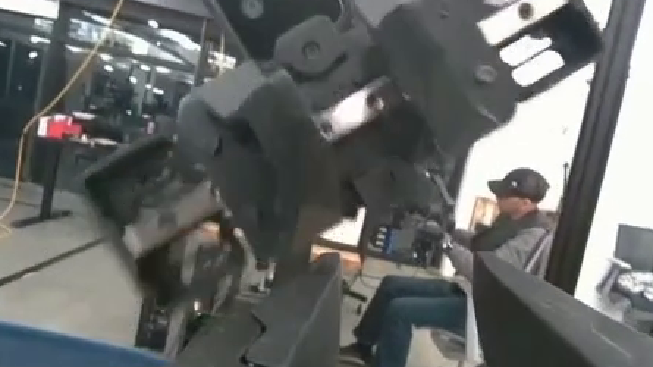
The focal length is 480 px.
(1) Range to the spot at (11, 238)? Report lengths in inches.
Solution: 137.9 in
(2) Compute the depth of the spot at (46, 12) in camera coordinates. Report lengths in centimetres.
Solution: 415.6 cm
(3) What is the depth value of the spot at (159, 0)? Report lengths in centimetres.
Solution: 424.0 cm
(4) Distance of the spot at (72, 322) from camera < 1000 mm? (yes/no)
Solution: no
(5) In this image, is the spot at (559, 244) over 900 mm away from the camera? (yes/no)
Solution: no
